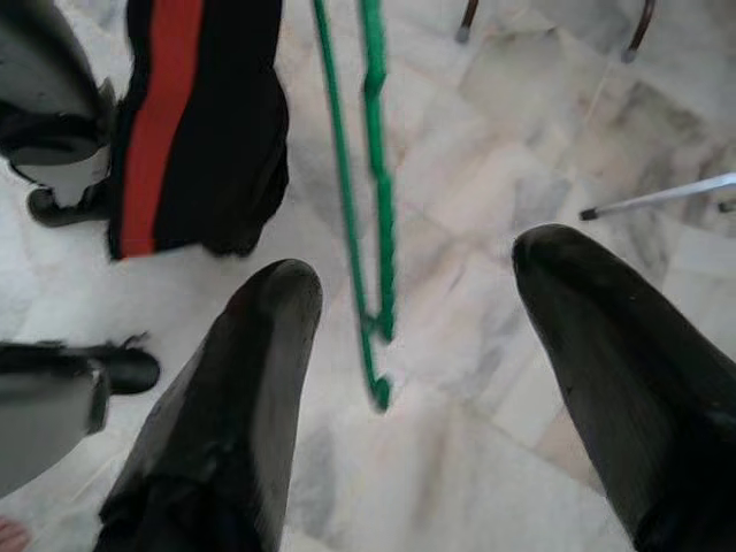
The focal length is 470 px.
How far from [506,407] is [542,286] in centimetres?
88.3

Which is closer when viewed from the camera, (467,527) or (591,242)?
(591,242)

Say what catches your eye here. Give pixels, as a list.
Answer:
- green hanger (385, 221)

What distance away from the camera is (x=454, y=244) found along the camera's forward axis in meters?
0.913

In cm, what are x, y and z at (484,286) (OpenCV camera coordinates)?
(22.9, 3.3, 92.0)

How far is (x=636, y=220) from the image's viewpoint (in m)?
1.066

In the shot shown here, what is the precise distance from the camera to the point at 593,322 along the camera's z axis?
7.2 cm

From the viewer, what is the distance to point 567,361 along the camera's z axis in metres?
0.080

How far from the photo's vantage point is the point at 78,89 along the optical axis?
1.097 feet

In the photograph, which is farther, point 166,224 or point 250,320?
point 166,224

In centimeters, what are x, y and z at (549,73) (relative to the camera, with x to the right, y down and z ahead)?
(40.8, -44.4, 104.7)

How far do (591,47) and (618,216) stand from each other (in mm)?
411

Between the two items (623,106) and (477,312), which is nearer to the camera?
(477,312)

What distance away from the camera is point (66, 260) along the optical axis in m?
0.683

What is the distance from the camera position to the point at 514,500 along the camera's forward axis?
0.873m

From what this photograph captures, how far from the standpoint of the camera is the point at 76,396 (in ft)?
1.188

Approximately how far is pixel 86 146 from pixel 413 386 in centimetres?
64.0

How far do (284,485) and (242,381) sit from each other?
0.064 ft
